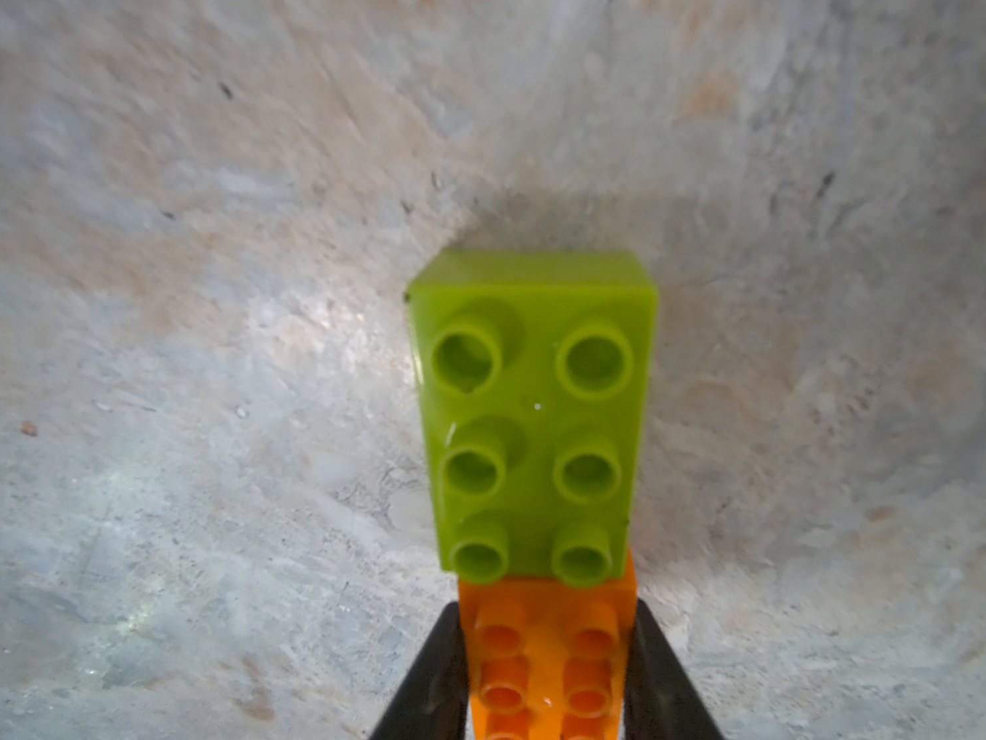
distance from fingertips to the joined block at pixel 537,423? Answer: 5.4cm.
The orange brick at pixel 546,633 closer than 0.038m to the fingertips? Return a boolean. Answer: True
